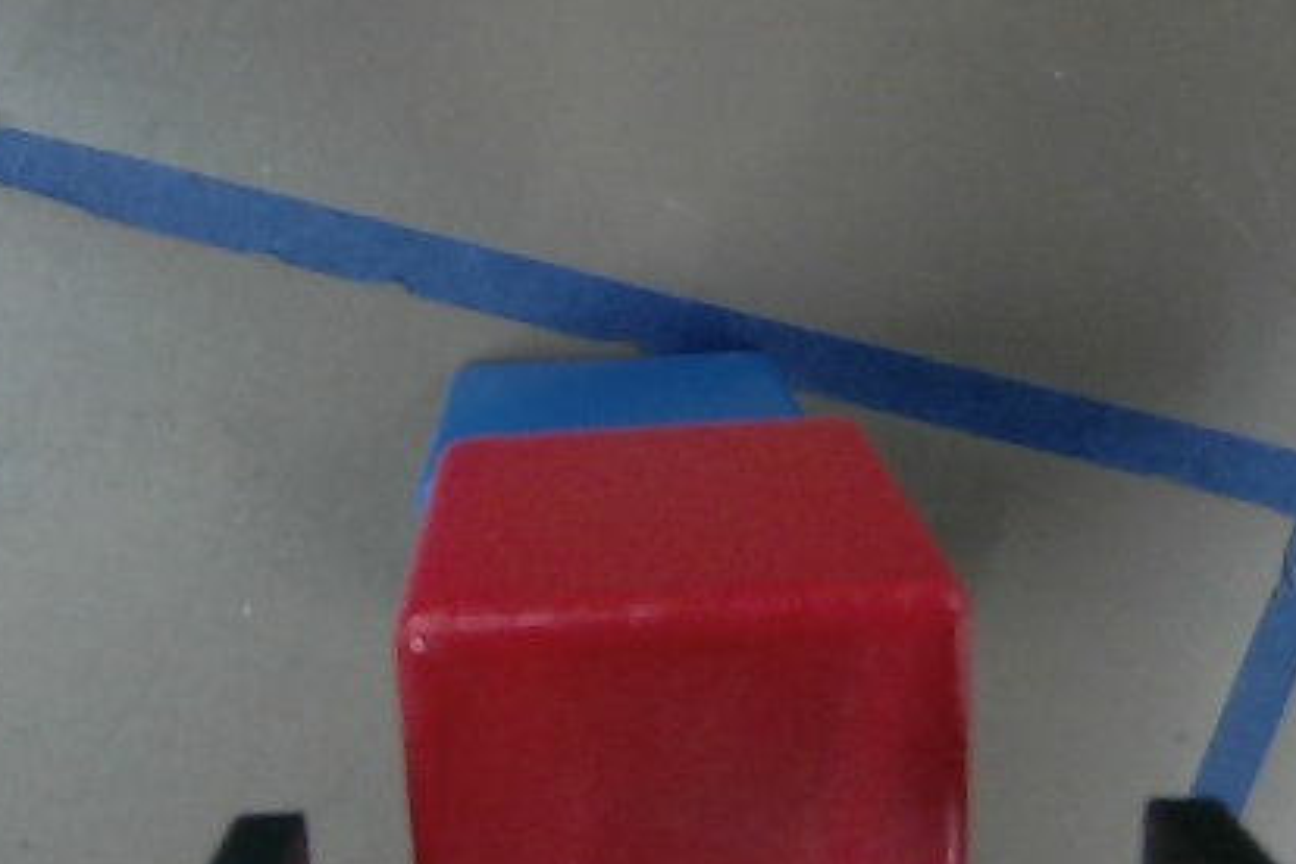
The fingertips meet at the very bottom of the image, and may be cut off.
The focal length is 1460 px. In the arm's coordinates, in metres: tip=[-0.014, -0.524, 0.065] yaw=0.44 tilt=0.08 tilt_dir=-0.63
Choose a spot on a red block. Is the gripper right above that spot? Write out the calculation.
Red block: pixel (684, 637)
Going straight down, the gripper lands at: (717, 846)
Error right in the picture ≈ -0.005 m
Error up in the picture ≈ 0.037 m
Picture right, in the arm's axes = (cos(yaw), sin(yaw)) = (cos(0.44), sin(0.44)) = (0.905, 0.426)
Picture up, in the arm's axes = (-sin(yaw), cos(yaw)) = (-0.426, 0.905)
Move = error right × picture right + error up × picture up = -0.005 × (0.905, 0.426) + 0.037 × (-0.426, 0.905) = (-0.020, 0.031) m
Target = tip + move = (-0.014, -0.524) + (-0.020, 0.031) = (-0.034, -0.493) m
Distance to move = √((-0.020)² + 0.031²) = 0.037 m
Lined up (within 0.02 m)? 0.037 ≥ 0.02, so no
